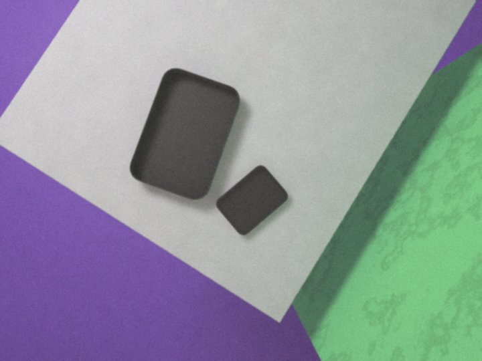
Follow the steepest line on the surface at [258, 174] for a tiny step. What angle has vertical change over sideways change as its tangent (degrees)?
0

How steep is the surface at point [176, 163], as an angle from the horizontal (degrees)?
0

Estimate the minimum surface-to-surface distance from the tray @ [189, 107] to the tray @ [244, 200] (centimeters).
2.7

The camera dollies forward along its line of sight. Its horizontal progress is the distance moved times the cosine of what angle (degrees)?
87

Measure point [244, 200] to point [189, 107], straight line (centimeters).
24.7

